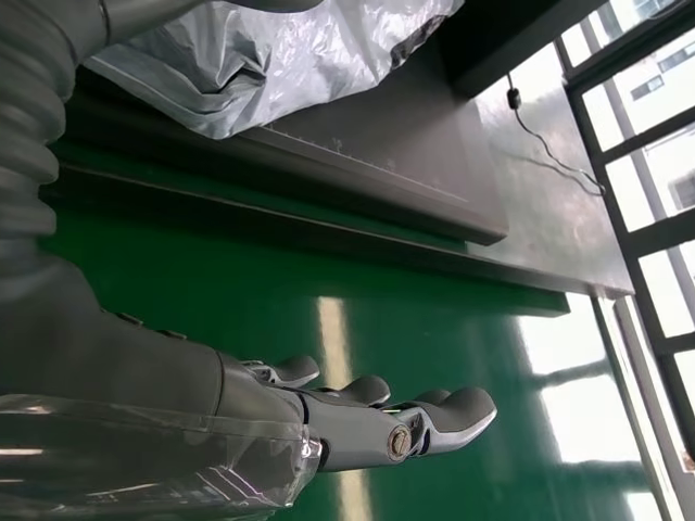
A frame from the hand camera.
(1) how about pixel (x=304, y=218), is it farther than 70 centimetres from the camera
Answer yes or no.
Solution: No
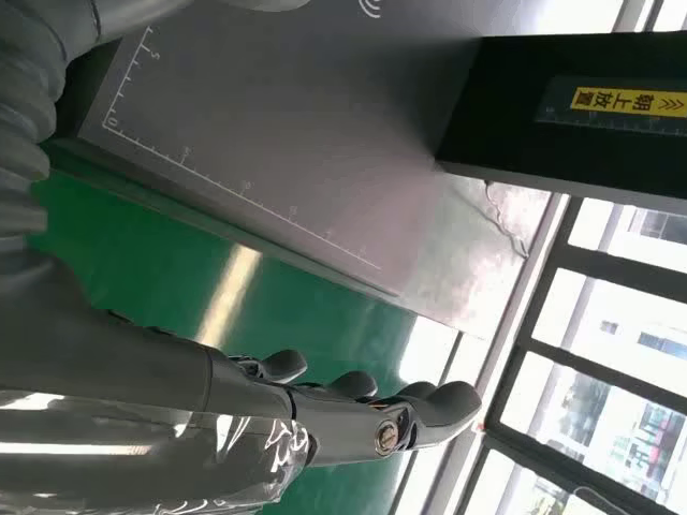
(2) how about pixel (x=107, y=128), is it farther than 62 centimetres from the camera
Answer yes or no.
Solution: No
